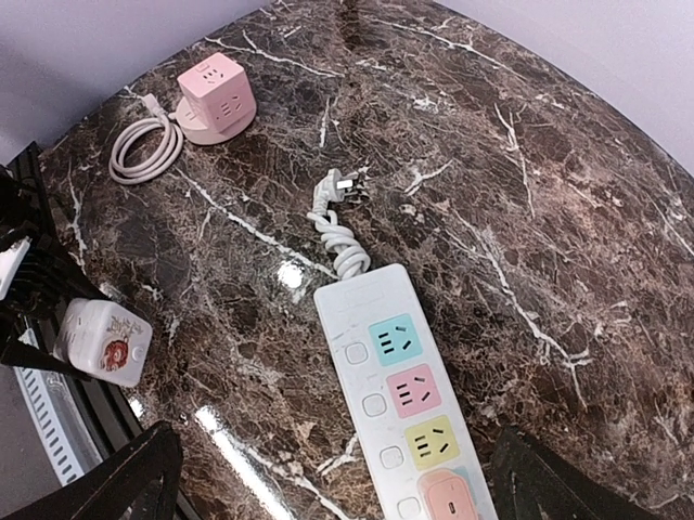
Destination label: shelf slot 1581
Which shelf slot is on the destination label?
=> The label says shelf slot 1581.
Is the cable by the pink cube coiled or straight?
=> Coiled up
Say the depth of pixel column 465, row 418.
=> Pixel column 465, row 418 appears at a camera distance of 27.4 centimetres.
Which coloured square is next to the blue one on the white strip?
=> The pink square is next to the blue one.
Guess how far the pink cube socket at column 214, row 91 is from the lens.
=> The pink cube socket at column 214, row 91 lies at roughly 34.0 centimetres from the camera.
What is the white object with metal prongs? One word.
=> Plug
What's the distance to pixel column 133, row 256 from the camera position?
=> Seen from the camera, pixel column 133, row 256 lies at a depth of 36.2 centimetres.
